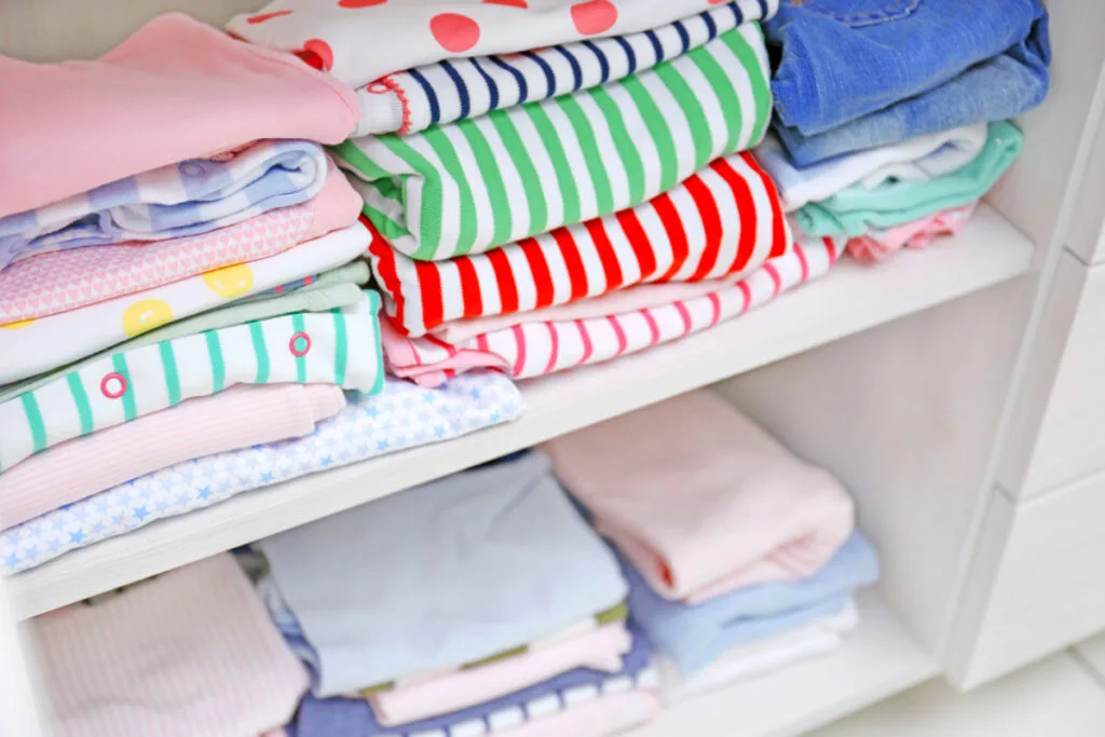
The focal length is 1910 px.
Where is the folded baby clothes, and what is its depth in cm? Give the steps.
Position in the image: (602, 328)
Edges: (394, 371), (834, 262)
Apparent size = √((834 − 394)² + (371 − 262)²) = 453 px
True size ≈ 24.5 cm
Depth = focal length × true size ÷ apparent size = 1910 × 24.5 ÷ 453 = 103.3 cm
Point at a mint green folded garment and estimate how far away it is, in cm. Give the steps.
Position in the image: (914, 193)
Edges: (803, 231), (1020, 151)
Apparent size = √((1020 − 803)² + (231 − 151)²) = 231 px
True size ≈ 13.2 cm
Depth = focal length × true size ÷ apparent size = 1910 × 13.2 ÷ 231 = 109.1 cm
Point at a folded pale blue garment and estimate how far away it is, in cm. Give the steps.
Position in the image: (444, 574)
Edges: (290, 608), (599, 542)
Apparent size = √((599 − 290)² + (608 − 542)²) = 316 px
True size ≈ 20.1 cm
Depth = focal length × true size ÷ apparent size = 1910 × 20.1 ÷ 316 = 121.5 cm
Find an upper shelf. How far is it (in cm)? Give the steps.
Position in the image: (557, 408)
Edges: (15, 601), (1028, 245)
Apparent size = √((1028 − 15)² + (601 − 245)²) = 1074 px
True size ≈ 58.3 cm
Depth = focal length × true size ÷ apparent size = 1910 × 58.3 ÷ 1074 = 103.7 cm
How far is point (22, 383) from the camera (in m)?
0.904
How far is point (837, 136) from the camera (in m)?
1.050
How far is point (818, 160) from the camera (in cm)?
106.3
